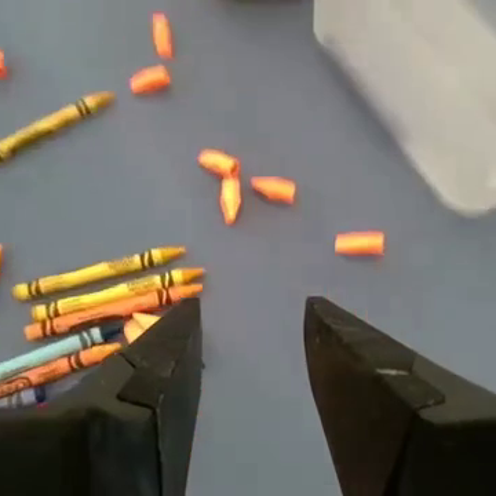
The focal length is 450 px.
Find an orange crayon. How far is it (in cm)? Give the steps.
Location: (160, 298)
Edges: (24, 334), (201, 287)
Apparent size = sqrt((201 - 24)^2 + (334 - 287)^2) = 183 px
Actual size: about 9.3 cm
Depth = focal length * actual size / apparent size = 450 * 9.3 / 183 = 22.9 cm
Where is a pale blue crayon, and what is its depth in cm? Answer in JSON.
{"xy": [93, 336], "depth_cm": 22.7}
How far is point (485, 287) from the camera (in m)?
0.233
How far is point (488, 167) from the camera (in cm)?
25.6
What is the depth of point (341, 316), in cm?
9.2
